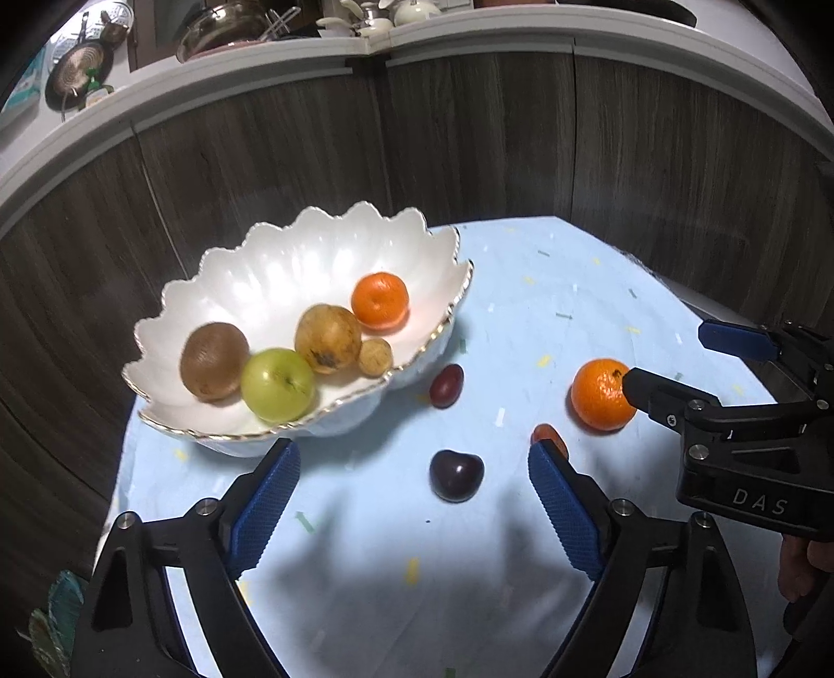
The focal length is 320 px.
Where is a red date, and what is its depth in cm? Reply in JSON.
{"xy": [445, 386], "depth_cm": 20.3}
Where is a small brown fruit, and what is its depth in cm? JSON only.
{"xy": [375, 357], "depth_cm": 20.7}
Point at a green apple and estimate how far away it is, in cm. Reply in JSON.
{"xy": [278, 385], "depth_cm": 17.4}
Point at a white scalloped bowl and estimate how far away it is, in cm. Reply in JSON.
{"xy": [219, 276], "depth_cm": 28.6}
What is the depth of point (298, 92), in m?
0.367
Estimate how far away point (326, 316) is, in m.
0.199
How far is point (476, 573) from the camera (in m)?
0.129
